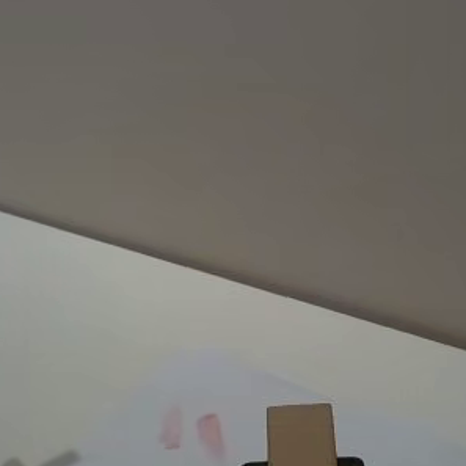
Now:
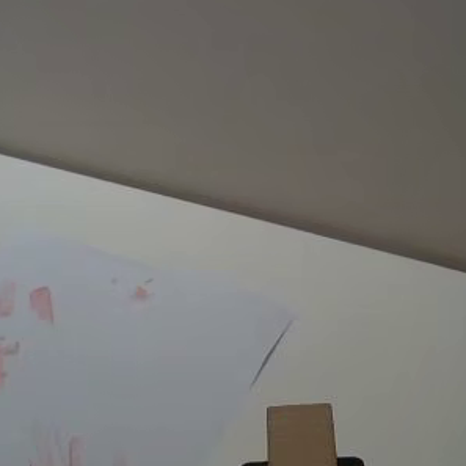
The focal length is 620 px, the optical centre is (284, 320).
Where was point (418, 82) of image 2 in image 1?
out of view
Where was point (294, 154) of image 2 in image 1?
out of view
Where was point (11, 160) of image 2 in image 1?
[171, 266]
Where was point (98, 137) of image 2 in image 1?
[262, 247]
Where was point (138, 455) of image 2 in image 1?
out of view
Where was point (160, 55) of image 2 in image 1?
[341, 173]
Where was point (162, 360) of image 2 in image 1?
out of view
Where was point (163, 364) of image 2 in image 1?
out of view
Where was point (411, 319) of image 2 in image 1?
out of view
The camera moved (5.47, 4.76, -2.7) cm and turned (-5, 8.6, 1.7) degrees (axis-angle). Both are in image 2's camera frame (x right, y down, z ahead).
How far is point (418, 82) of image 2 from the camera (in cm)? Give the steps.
In image 1: out of view, so can't triangulate
Estimated depth ≈ 34.6 cm
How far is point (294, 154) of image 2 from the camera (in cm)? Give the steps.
In image 1: out of view, so can't triangulate
Estimated depth ≈ 40.9 cm
